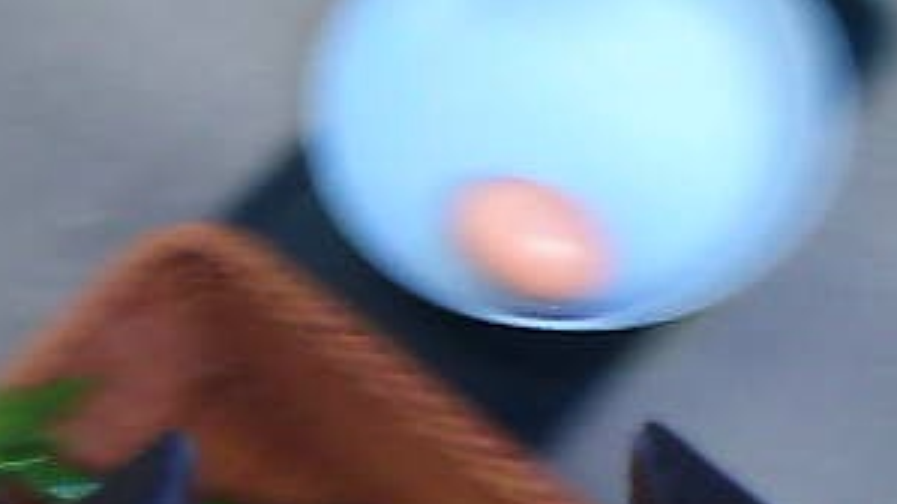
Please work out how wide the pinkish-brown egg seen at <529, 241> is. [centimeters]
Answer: 4.1 centimeters
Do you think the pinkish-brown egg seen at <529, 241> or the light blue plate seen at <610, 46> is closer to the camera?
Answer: The pinkish-brown egg
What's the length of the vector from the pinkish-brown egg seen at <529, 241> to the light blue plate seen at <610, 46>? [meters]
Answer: 0.118 meters
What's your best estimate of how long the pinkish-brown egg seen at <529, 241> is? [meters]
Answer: 0.065 meters
